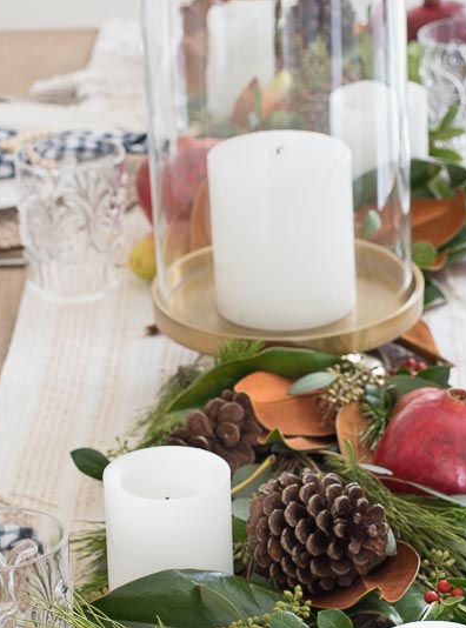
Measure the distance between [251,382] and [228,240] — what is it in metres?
0.12

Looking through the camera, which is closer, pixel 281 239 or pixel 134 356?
pixel 281 239

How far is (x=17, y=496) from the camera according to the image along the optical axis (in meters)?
1.03

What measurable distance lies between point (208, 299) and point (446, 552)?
1.18 feet

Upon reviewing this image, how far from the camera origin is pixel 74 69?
6.21 ft

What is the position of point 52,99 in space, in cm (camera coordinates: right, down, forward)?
(-21, -25, 179)

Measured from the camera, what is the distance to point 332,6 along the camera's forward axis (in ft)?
3.48

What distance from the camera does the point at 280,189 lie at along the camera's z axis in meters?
1.04

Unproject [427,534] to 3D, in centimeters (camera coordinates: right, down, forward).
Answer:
(11, 13, 83)

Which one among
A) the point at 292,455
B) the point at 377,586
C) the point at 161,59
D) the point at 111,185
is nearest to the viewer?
the point at 377,586

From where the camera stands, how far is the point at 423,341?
111 cm

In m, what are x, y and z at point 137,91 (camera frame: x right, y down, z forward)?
(-0.11, -0.26, 1.78)

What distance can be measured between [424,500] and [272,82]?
412mm

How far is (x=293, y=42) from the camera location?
1129 mm

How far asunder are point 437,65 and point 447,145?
8 centimetres

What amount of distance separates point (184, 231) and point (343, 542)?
0.44 metres

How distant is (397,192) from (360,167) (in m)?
0.04

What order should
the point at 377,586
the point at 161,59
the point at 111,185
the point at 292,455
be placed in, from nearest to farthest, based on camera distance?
1. the point at 377,586
2. the point at 292,455
3. the point at 161,59
4. the point at 111,185

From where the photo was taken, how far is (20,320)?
131cm

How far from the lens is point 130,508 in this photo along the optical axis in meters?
0.78

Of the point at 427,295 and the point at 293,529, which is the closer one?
the point at 293,529

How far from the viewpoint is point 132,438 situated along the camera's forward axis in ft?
3.61

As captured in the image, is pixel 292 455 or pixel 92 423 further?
pixel 92 423
